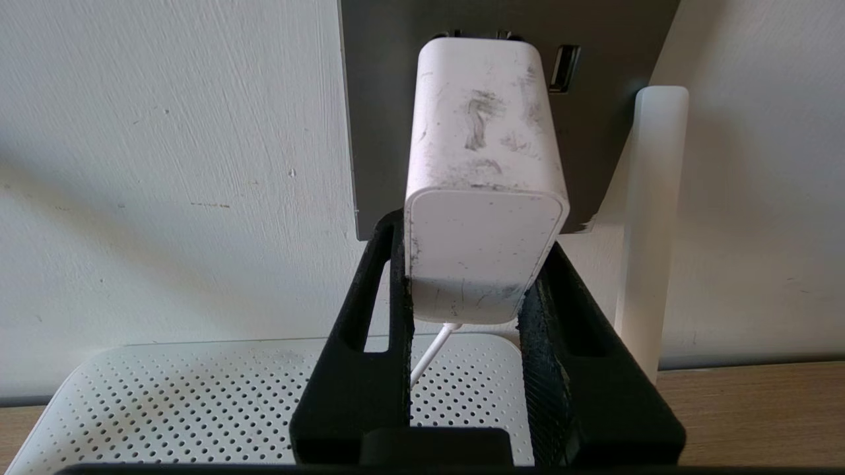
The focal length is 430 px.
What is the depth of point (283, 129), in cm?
14.0
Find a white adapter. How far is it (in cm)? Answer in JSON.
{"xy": [485, 193], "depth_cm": 8.0}
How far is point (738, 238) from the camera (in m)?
0.19
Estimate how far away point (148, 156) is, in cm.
14.5
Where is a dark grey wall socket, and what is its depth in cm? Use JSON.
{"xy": [597, 38], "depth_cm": 11.8}
